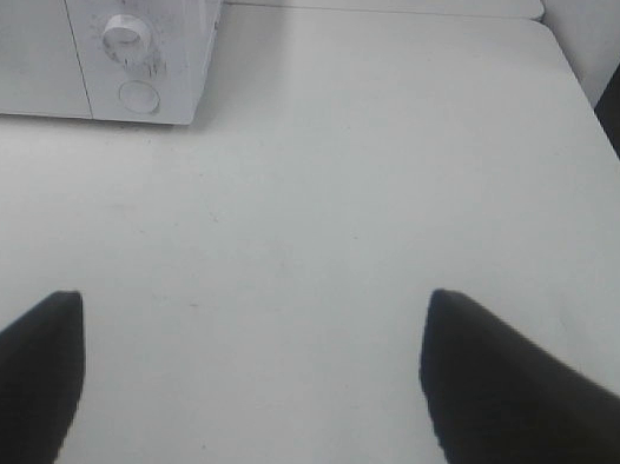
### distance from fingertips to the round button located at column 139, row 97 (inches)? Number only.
17

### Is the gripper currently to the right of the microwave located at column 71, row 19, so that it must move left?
Yes

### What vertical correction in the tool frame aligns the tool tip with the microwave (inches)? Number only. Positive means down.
-1

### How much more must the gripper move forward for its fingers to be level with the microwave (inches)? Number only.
15

